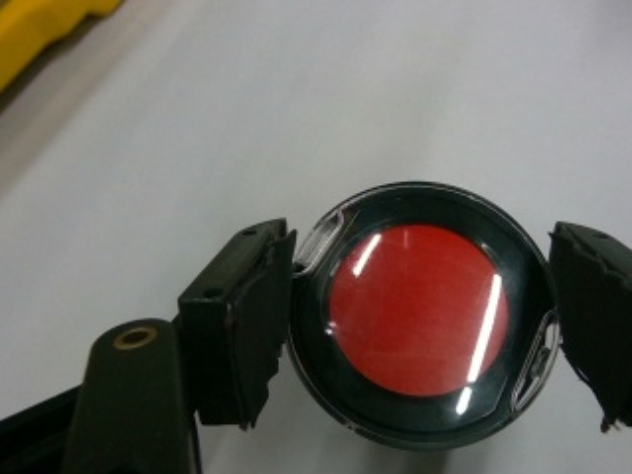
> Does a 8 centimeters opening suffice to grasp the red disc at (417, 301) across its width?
yep
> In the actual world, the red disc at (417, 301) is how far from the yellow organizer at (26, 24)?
20.8 centimeters
